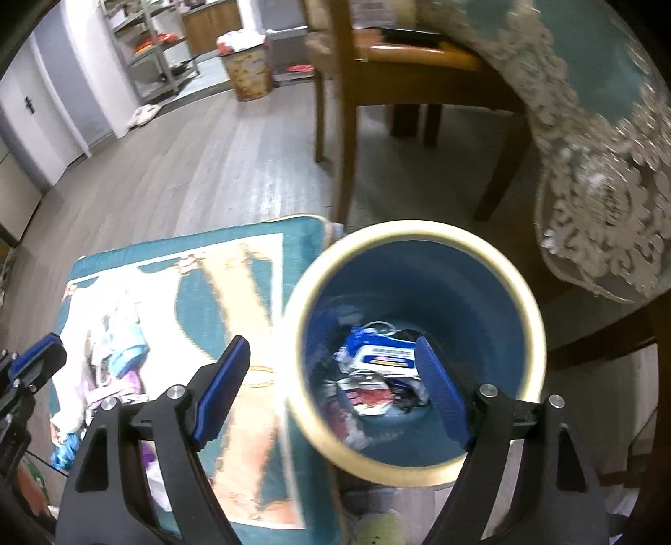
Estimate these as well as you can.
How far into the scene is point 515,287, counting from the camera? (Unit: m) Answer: 0.223m
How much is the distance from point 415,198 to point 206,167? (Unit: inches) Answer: 27.6in
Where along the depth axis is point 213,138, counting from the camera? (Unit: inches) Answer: 34.5in
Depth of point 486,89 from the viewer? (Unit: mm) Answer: 240mm
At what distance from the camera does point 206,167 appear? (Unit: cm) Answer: 77.6cm
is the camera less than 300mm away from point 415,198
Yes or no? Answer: no
